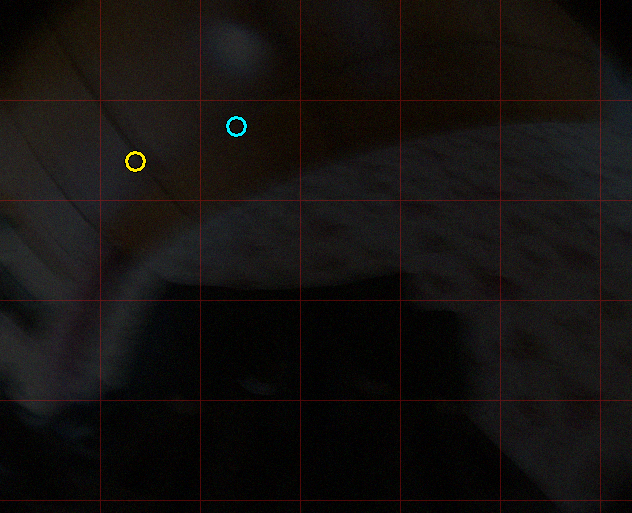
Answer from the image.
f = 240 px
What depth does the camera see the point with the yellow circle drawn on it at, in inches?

16.2 inches

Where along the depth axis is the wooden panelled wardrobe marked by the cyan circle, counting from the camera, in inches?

14.6 inches

